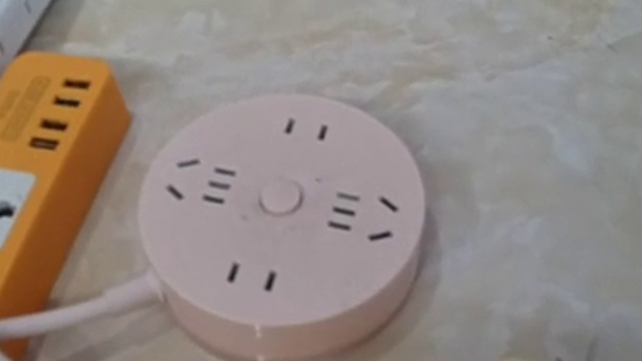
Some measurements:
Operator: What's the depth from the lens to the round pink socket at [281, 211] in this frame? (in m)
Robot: 0.269 meters
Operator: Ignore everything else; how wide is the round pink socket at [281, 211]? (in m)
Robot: 0.096 meters
